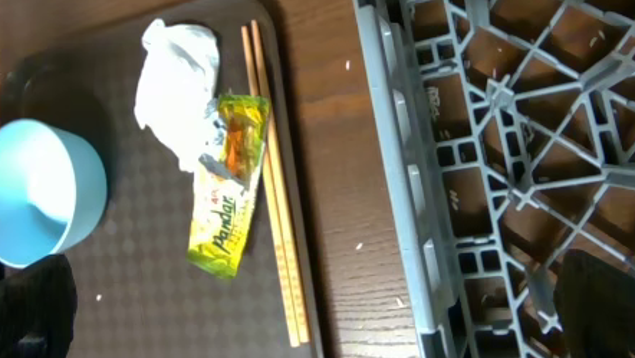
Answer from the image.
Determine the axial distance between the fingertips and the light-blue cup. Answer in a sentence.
Ignoring sideways offset, the light-blue cup is ahead of the fingertips along the approach axis by 0.292 meters.
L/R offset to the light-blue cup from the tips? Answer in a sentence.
Measured sideways from the fingers, the position of the light-blue cup is 0.256 meters left.
